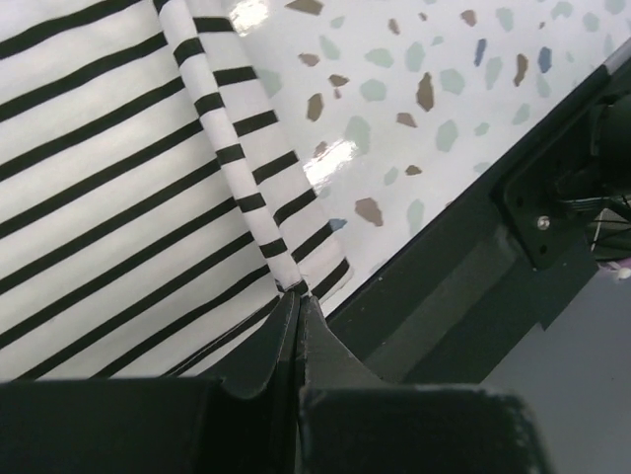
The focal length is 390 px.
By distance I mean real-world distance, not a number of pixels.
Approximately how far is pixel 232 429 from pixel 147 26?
6.52 inches

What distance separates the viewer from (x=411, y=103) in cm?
21.3

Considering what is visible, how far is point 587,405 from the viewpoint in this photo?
30.5cm

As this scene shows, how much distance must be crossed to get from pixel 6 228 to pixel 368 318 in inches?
6.78

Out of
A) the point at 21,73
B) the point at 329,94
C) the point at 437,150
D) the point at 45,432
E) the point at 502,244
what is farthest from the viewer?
the point at 502,244

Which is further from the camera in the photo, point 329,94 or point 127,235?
point 329,94

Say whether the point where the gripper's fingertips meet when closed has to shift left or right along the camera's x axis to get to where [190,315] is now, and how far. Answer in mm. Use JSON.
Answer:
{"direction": "left", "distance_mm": 52}

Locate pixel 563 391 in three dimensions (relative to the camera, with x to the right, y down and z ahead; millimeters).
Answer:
(185, 116, 291)

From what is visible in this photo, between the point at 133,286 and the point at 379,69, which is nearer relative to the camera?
the point at 133,286

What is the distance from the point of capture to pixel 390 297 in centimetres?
22.4

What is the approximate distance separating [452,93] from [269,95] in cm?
10.9

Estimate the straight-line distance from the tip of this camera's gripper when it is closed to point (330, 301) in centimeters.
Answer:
6.5

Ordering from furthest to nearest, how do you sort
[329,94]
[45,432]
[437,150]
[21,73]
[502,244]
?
[502,244], [437,150], [329,94], [21,73], [45,432]

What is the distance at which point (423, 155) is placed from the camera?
22.1 cm

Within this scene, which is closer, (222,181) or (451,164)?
(222,181)

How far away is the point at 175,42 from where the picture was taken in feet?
0.494

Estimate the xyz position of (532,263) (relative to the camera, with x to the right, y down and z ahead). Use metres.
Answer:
(0.140, 0.015, 0.253)

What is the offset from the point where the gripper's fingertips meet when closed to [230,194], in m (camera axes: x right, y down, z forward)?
(-0.033, -0.045, 0.026)

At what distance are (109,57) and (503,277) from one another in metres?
0.246

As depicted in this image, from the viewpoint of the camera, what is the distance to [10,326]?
150 mm

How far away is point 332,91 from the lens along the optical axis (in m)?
0.195

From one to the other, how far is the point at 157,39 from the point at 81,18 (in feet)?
0.090

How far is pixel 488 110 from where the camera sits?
0.766 feet

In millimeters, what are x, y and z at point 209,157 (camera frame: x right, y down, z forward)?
(-49, -36, 167)

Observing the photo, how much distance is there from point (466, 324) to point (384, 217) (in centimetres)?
9.2

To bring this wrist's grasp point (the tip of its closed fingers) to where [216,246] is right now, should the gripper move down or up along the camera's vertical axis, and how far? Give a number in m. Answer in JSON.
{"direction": "up", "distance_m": 0.022}

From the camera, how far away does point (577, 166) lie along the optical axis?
25.0cm
